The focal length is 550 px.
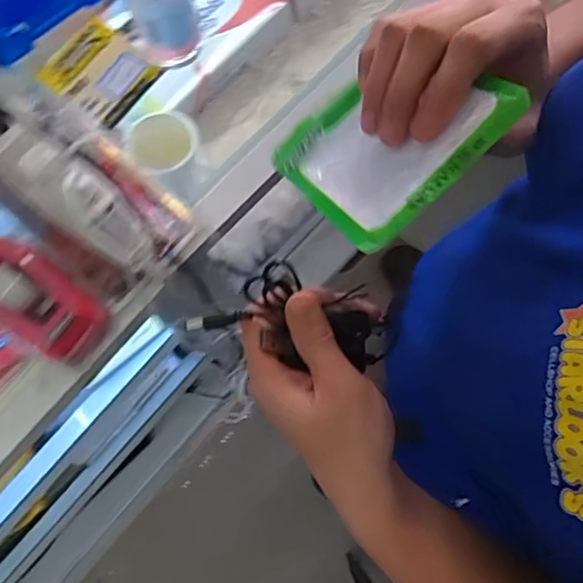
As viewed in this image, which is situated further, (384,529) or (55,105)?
(55,105)

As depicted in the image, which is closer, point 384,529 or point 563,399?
point 563,399

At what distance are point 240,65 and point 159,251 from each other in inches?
15.18

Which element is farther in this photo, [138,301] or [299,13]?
[299,13]

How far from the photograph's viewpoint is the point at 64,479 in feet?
2.820

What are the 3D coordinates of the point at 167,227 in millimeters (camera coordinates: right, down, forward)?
(-94, -49, 415)

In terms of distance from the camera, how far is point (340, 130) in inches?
12.96

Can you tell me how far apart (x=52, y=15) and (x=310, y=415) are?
396 mm

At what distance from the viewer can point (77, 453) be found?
86.1 cm

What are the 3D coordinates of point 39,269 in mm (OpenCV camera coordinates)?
(-175, -15, 382)

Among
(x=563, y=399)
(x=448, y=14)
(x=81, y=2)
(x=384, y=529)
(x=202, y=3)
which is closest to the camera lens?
(x=563, y=399)

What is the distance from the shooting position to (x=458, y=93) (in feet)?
0.855

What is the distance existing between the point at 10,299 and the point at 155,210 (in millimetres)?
118

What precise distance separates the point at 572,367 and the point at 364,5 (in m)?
0.630

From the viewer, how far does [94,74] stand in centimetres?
44.8

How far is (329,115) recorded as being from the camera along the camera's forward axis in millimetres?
346

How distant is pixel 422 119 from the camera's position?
27.1 cm

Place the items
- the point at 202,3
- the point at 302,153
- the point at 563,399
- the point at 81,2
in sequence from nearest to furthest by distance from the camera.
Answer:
the point at 563,399 → the point at 302,153 → the point at 81,2 → the point at 202,3

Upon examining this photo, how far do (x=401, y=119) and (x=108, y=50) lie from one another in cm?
29.3

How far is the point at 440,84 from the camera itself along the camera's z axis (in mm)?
260

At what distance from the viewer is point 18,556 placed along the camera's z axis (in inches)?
33.68

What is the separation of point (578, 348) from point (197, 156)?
18.55 inches

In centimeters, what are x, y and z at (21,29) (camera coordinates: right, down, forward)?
(-22.1, -21.4, 44.9)
